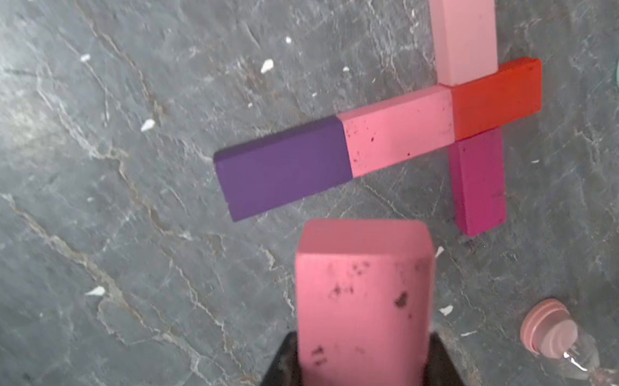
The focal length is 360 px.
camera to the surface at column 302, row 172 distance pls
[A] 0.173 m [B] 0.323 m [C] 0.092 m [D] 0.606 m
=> [A]
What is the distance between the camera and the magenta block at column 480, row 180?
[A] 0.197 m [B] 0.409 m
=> [A]
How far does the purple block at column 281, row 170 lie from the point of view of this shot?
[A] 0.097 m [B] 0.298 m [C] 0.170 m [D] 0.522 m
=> [C]
